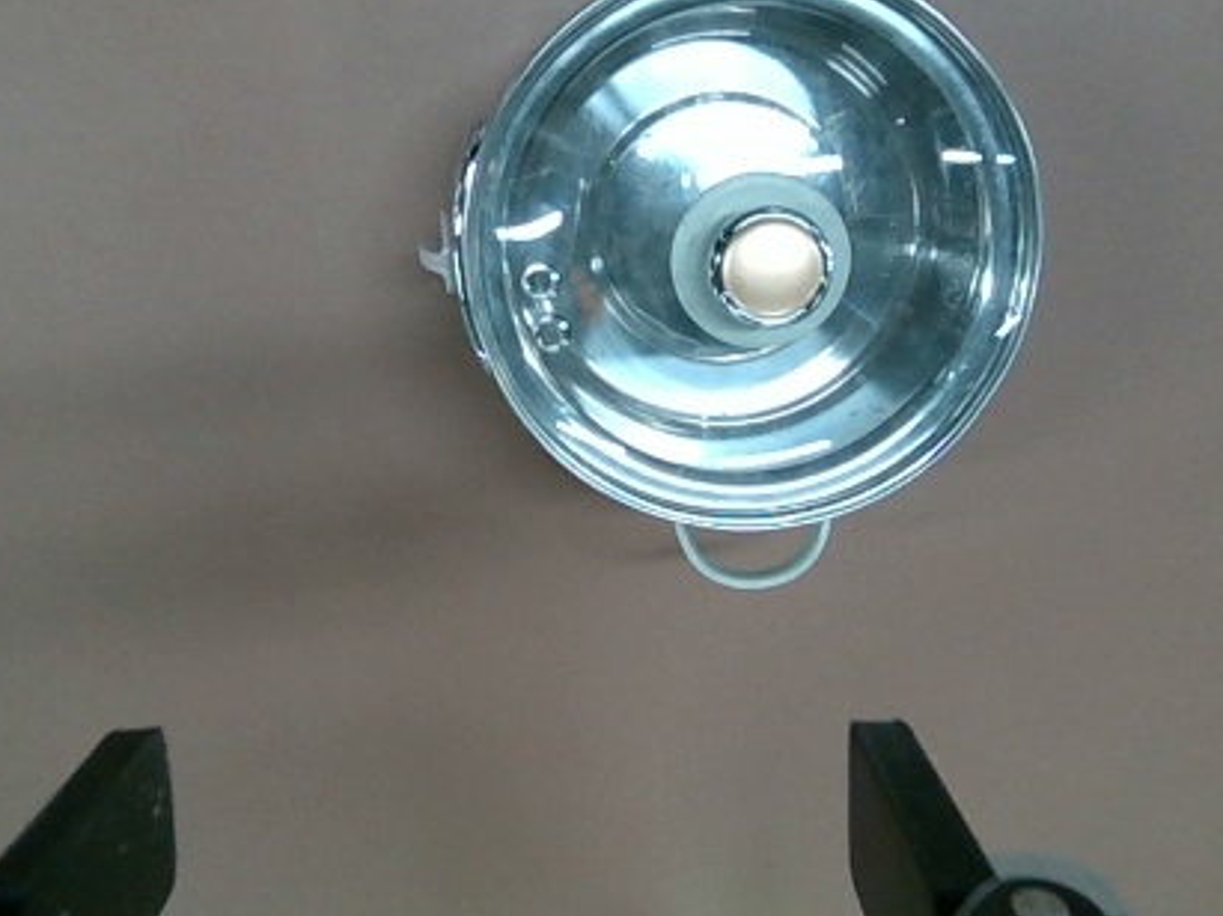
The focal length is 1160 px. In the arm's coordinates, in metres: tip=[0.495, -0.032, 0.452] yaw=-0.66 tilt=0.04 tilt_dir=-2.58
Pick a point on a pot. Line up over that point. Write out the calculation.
Pot: pixel (742, 248)
Going straight down, the gripper lands at: (566, 339)
Error right in the picture ≈ 0.067 m
Error up in the picture ≈ 0.047 m
Picture right, in the arm's axes = (cos(yaw), sin(yaw)) = (cos(-0.66), sin(-0.66)) = (0.790, -0.613)
Picture up, in the arm's axes = (-sin(yaw), cos(yaw)) = (0.613, 0.790)
Move = error right × picture right + error up × picture up = 0.067 × (0.790, -0.613) + 0.047 × (0.613, 0.790) = (0.082, -0.004) m
Goal = tip + move = (0.495, -0.032) + (0.082, -0.004) = (0.577, -0.036) m
Distance to move = √(0.082² + (-0.004)²) = 0.082 m
Already lined up (within 0.02 m)? 0.082 ≥ 0.02, so no
